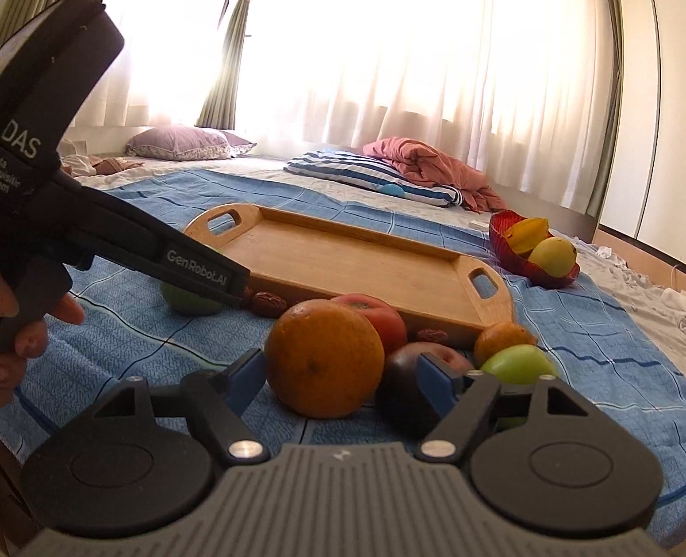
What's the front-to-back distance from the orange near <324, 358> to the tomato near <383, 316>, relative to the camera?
Approximately 6.9 cm.
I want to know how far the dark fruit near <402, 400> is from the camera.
Looks like 16.9 cm.
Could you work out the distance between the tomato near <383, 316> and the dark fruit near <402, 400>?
The distance is about 7.1 cm.
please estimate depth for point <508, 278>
49.4 cm from the camera.
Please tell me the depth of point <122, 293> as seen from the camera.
23.4 cm or so.
